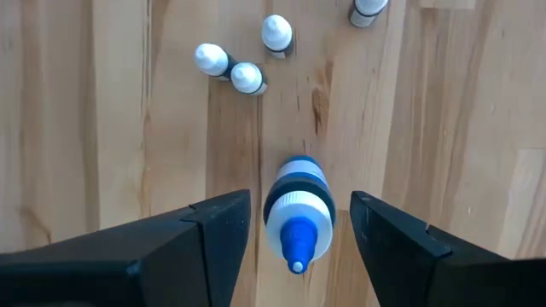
[request] Need depth of the blue-tipped bottle at (x=297, y=212) from the camera.
[reply] Maybe 0.106 meters.
[request] Move the end effector until it points at the blue-tipped bottle at (x=297, y=212) — how far in each direction, sideways and vertical?
[reply] Move 0.003 meters to the left and 0.003 meters down to align with the blue-tipped bottle at (x=297, y=212).
